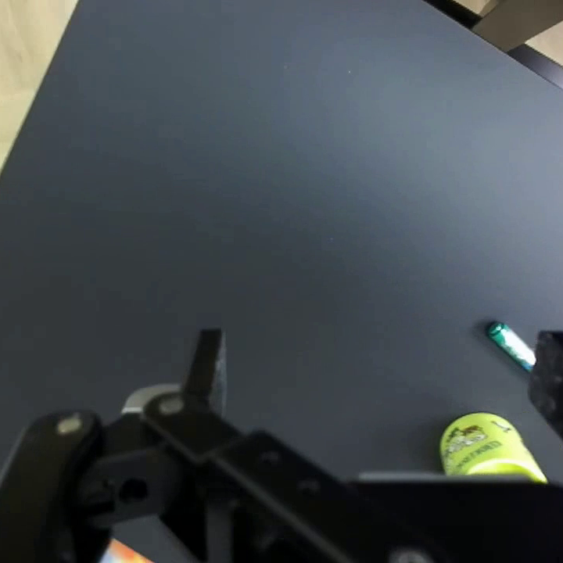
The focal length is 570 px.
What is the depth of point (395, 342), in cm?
61.1
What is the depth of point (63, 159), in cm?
61.1
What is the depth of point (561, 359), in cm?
14.3
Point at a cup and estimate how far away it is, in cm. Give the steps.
Location: (485, 446)
Opposite edges: (439, 442), (527, 448)
Apparent span = sqrt((527 - 439)^2 + (448 - 442)^2) = 88 px
Physical span: about 9.0 cm
Depth = focal length * physical span / apparent span = 570 * 9.0 / 88 = 58.3 cm
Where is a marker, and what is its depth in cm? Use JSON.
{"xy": [512, 344], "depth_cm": 57.3}
